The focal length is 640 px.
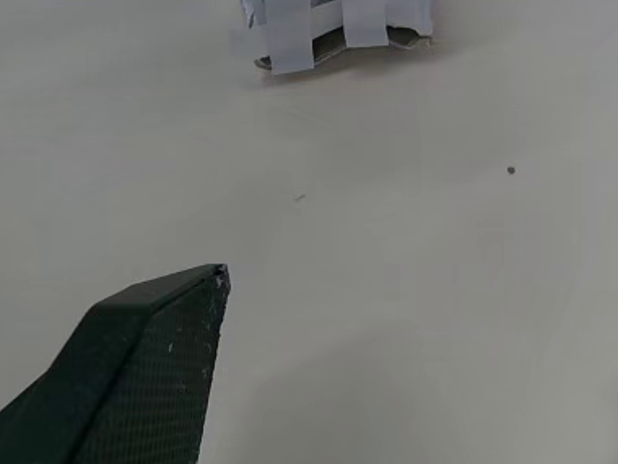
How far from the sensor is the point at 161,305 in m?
0.079

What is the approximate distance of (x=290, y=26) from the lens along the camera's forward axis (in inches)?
6.57

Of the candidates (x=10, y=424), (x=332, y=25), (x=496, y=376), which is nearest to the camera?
(x=10, y=424)

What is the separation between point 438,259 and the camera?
0.136 m

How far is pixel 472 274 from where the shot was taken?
5.24 inches

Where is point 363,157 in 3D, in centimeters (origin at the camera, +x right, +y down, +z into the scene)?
(1.4, -1.9, 16.0)

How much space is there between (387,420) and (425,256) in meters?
0.038

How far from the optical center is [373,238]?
14.2 cm

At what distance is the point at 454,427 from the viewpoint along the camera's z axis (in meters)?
0.115

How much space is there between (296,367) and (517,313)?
0.151ft

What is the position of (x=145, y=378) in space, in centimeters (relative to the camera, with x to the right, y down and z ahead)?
(-1.8, 1.6, 7.2)

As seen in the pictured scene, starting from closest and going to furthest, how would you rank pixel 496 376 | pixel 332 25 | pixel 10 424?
1. pixel 10 424
2. pixel 496 376
3. pixel 332 25

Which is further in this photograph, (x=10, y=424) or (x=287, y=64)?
(x=287, y=64)

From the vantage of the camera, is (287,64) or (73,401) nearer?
(73,401)

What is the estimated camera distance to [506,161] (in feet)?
0.499

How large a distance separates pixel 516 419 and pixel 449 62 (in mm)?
104

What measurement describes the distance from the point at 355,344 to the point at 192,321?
0.148 feet

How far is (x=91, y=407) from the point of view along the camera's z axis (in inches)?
2.48

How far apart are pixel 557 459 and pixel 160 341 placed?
0.247 feet

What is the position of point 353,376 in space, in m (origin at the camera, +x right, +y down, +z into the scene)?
(0.009, 0.028, 0.121)

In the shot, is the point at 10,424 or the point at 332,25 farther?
the point at 332,25

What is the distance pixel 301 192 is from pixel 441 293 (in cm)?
4.3

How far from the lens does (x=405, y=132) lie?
0.536 ft
